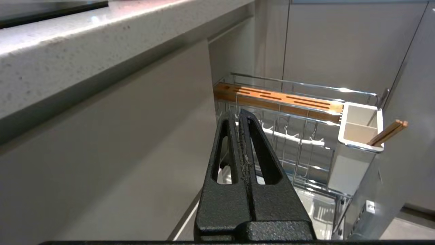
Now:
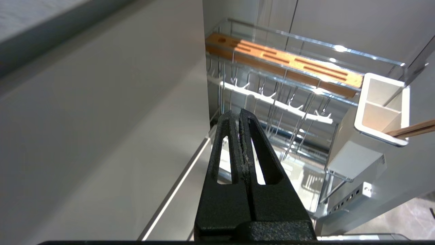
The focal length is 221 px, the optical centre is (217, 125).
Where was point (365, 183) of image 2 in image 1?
[367, 201]
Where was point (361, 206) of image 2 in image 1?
[370, 226]
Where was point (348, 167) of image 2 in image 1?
[345, 182]
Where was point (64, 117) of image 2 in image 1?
[122, 119]
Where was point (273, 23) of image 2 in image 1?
[267, 73]
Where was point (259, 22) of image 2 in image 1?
[256, 74]
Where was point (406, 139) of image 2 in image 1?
[382, 146]
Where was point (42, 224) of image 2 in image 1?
[98, 200]
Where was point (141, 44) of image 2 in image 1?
[170, 79]
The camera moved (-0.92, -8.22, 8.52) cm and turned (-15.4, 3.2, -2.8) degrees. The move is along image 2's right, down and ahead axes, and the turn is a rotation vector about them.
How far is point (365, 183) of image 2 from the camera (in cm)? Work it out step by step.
Match in image 1: (367, 201)
Lens distortion: small
Corrected for the turn = (367, 201) rotated by (15.4, -3.2, 2.8) degrees = (340, 144)
Disparity in y = 144 - 183 = -39 px
Pixels from centre = 144 - 125 = 19 px
Depth = (focal length * move down - pixels from centre * move ahead) / disparity = (221 * (-8.22) - 19 * 8.52) / (-39) = (-1816.62 - 161.88) / (-39) = -1978.5 / (-39) = 50.7 cm
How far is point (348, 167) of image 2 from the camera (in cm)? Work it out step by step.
Match in image 1: (345, 182)
Lens distortion: small
Corrected for the turn = (345, 182) rotated by (15.4, -3.2, 2.8) degrees = (324, 126)
Disparity in y = 126 - 167 = -41 px
Pixels from centre = 126 - 125 = 1 px
Depth = (focal length * move down - pixels from centre * move ahead) / disparity = (221 * (-8.22) - 1 * 8.52) / (-41) = (-1816.62 - 8.52) / (-41) = -1825.14 / (-41) = 44.5 cm
